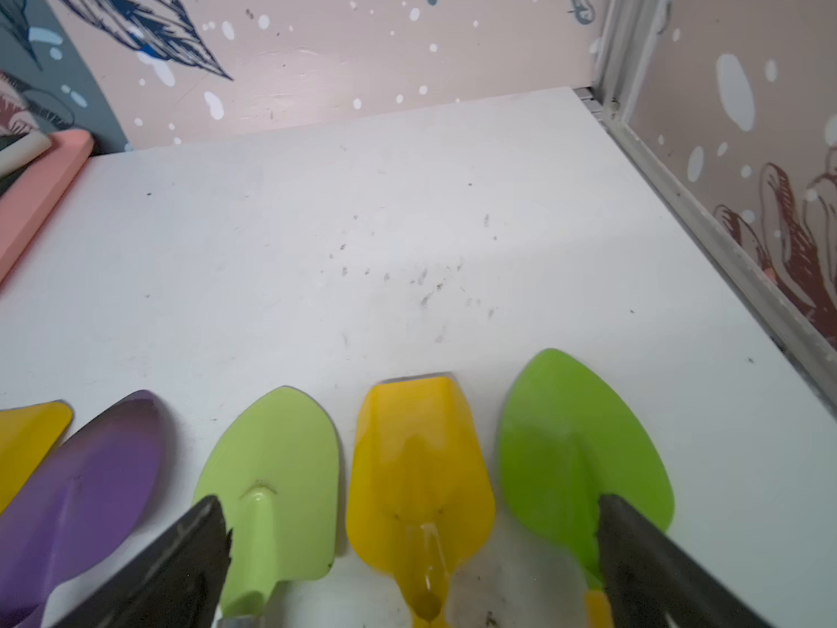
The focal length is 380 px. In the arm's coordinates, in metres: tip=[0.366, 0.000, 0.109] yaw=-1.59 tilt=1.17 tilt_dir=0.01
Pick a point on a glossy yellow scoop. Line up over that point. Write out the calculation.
Glossy yellow scoop: pixel (422, 501)
Going straight down, the gripper lands at: (418, 559)
Offset right in the image ≈ 0.003 m
Offset up in the image ≈ 0.020 m
Image right, in the arm's axes = (cos(yaw), sin(yaw)) = (cos(-1.59), sin(-1.59)) = (-0.019, -1.000)
Image up, in the arm's axes = (-sin(yaw), cos(yaw)) = (1.000, -0.019)
Move = offset right × image right + offset up × image up = 0.003 × (-0.019, -1.000) + 0.020 × (1.000, -0.019) = (0.020, -0.003) m
Target = tip + move = (0.366, 0.000) + (0.020, -0.003) = (0.386, -0.003) m
Length of the move = √(0.020² + (-0.003)²) = 0.02022 m
Lined up to begin with (within 0.02 m)? 0.02022 ≥ 0.02, so no
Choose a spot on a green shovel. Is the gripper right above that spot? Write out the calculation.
Green shovel: pixel (579, 452)
Going straight down, the gripper lands at: (418, 559)
Offset right in the image ≈ 0.077 m
Offset up in the image ≈ 0.043 m
Image right, in the arm's axes = (cos(yaw), sin(yaw)) = (cos(-1.59), sin(-1.59)) = (-0.019, -1.000)
Image up, in the arm's axes = (-sin(yaw), cos(yaw)) = (1.000, -0.019)
Move = offset right × image right + offset up × image up = 0.077 × (-0.019, -1.000) + 0.043 × (1.000, -0.019) = (0.042, -0.078) m
Target = tip + move = (0.366, 0.000) + (0.042, -0.078) = (0.408, -0.078) m
Length of the move = √(0.042² + (-0.078)²) = 0.089 m
Lined up (within 0.02 m)? 0.089 ≥ 0.02, so no
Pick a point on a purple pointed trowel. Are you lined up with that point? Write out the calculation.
Purple pointed trowel: pixel (73, 513)
Going straight down, the gripper lands at: (418, 559)
Offset right in the image ≈ -0.159 m
Offset up in the image ≈ 0.018 m
Image right, in the arm's axes = (cos(yaw), sin(yaw)) = (cos(-1.59), sin(-1.59)) = (-0.019, -1.000)
Image up, in the arm's axes = (-sin(yaw), cos(yaw)) = (1.000, -0.019)
Move = offset right × image right + offset up × image up = -0.159 × (-0.019, -1.000) + 0.018 × (1.000, -0.019) = (0.021, 0.159) m
Target = tip + move = (0.366, 0.000) + (0.021, 0.159) = (0.387, 0.159) m
Length of the move = √(0.021² + 0.159²) = 0.160 m
Lined up (within 0.02 m)? 0.160 ≥ 0.02, so no
